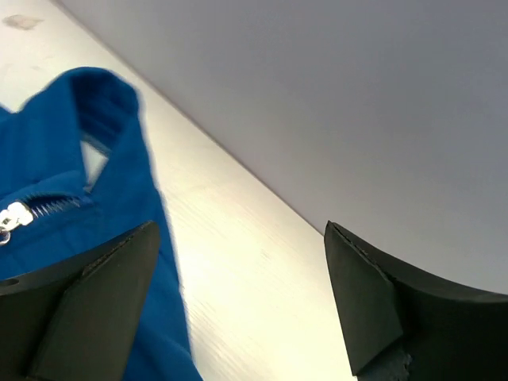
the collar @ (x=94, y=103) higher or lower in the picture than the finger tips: Higher
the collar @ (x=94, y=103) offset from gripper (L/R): Left: 15.2 cm
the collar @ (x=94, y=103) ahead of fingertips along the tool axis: 17.9 cm
